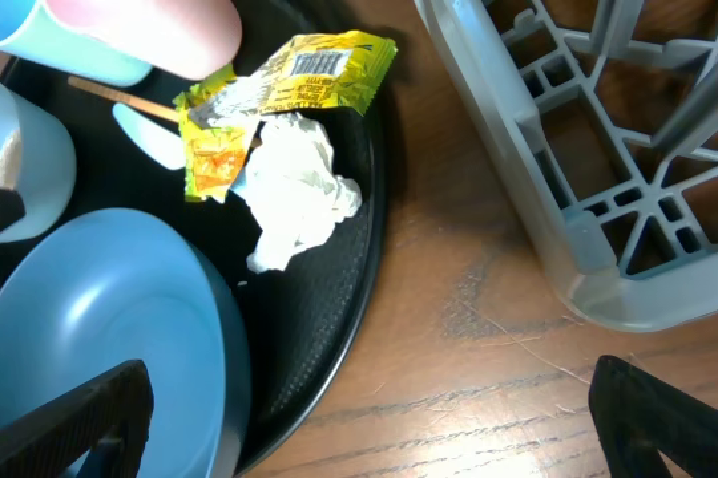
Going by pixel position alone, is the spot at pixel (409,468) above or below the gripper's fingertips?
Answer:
below
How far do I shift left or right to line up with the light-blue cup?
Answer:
left: 0.187 m
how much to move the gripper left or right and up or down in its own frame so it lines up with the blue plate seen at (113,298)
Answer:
left: 0.169 m; down: 0.081 m
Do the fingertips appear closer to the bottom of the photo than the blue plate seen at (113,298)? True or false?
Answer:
true
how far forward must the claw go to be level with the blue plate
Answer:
0.164 m
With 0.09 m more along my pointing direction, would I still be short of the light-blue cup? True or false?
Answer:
true
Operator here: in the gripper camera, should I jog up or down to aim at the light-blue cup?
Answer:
up
